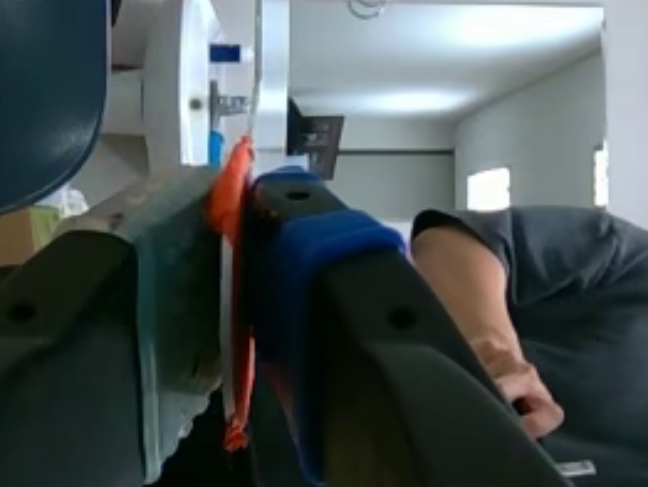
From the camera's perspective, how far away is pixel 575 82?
9.161 ft

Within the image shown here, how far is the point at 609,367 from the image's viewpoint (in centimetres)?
108.1

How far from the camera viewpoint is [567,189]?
9.345 feet

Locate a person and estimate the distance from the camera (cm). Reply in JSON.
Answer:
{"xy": [617, 337], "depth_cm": 108.8}

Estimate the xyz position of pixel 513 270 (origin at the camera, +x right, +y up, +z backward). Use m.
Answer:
(0.213, -0.030, -1.096)

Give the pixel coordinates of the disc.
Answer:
[273,1]

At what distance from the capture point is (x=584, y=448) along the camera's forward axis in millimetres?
1073

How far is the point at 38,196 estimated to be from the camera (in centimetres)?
63.2

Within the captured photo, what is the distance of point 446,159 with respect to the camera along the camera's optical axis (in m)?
3.696

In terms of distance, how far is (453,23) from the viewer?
270.5 cm

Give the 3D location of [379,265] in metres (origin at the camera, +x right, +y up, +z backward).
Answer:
(0.006, -0.002, -0.098)

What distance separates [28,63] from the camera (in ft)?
1.888
